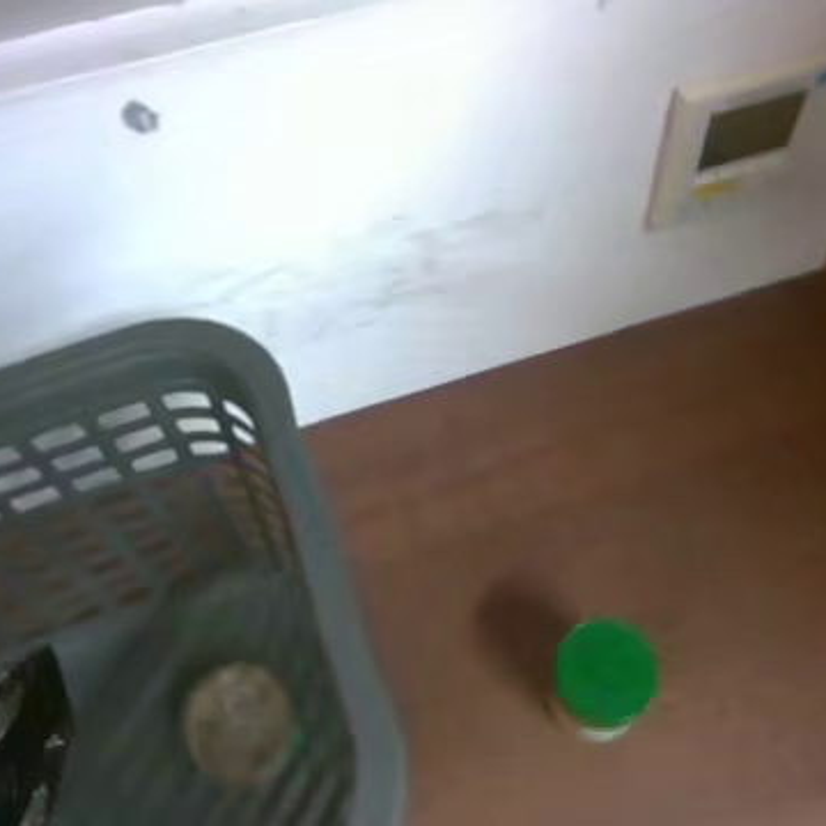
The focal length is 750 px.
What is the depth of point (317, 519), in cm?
33.1
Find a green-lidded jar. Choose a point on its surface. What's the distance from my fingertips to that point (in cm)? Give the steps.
Where the fingertips would meet: at (457, 683), depth: about 9.5 cm
Green-lidded jar: at (606, 652), depth: about 48.3 cm
Ahead = object depth - fingertip depth = 48.3 - 9.5 = 38.8 cm
Right of the fingertips: about 9.6 cm
Down from the fingertips: about 12.3 cm
Total distance = sqrt(ahead^2 + right^2 + down^2) = sqrt(38.8^2 + 9.6^2 + 12.3^2) = 41.8 cm
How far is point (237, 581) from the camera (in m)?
0.57
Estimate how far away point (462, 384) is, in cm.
70.7
